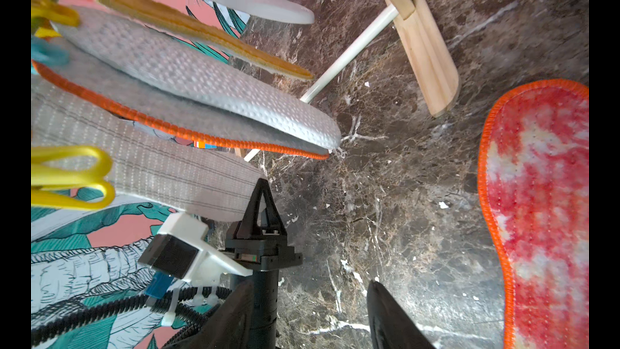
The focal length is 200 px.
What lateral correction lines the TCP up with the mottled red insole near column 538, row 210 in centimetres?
16.7 cm to the right
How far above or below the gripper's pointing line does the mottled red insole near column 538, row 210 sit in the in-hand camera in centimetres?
0.5 cm up
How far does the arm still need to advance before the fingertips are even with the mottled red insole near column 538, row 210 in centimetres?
5.6 cm
